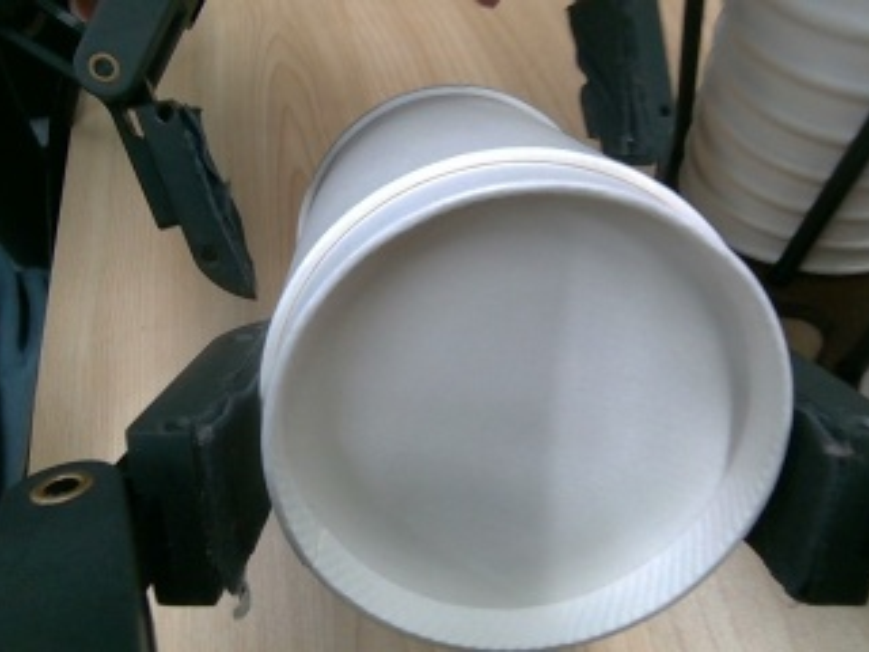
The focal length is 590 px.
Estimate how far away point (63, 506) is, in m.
0.061
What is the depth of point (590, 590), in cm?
7.8
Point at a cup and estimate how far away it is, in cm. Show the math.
Pixel: (530, 408)
Opposite edges: (373, 616), (640, 174)
Apparent size = sqrt((640 - 373)^2 + (616 - 174)^2) = 516 px
Physical size ≈ 6.2 cm
Distance from the camera = focal length * physical size / apparent size = 590 * 6.2 / 516 = 7.1 cm
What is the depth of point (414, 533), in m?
0.077
